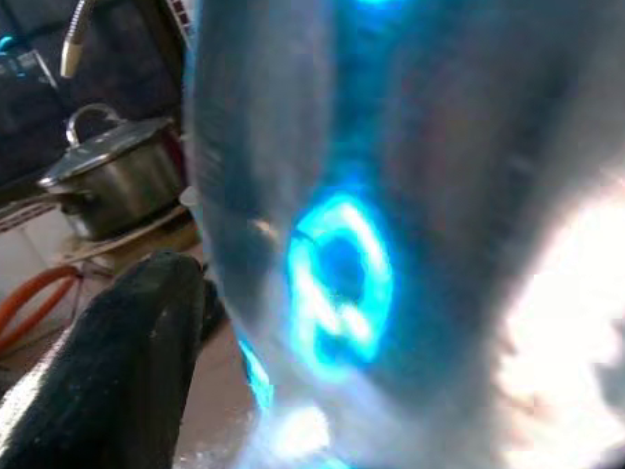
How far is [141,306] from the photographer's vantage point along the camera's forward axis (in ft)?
0.248

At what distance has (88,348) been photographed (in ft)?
0.214

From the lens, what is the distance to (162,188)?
0.745 metres

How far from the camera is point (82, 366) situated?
63 millimetres

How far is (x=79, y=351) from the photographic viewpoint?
6.4 cm

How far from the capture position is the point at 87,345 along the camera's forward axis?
0.214ft

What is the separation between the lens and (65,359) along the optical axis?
63 mm

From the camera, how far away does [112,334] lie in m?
0.068

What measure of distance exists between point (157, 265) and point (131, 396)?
3.2 cm

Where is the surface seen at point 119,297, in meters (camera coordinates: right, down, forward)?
(-0.027, 0.009, 0.076)

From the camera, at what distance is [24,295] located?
56.8 cm

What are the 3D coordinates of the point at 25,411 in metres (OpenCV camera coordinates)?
(-0.030, 0.019, 0.058)

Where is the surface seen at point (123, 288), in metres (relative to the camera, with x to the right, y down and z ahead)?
(-0.027, 0.008, 0.079)
